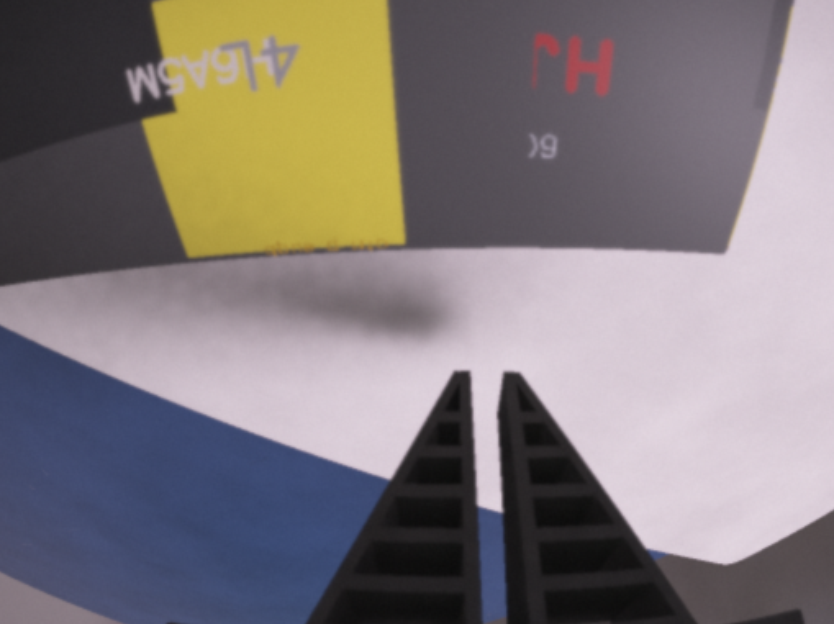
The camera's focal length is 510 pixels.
finger-to-point at (515, 346) gap: 0.021 metres
jaw tip to the point at (145, 574) distance: 0.307 metres
fingertip plane to the point at (235, 420): 0.019 metres
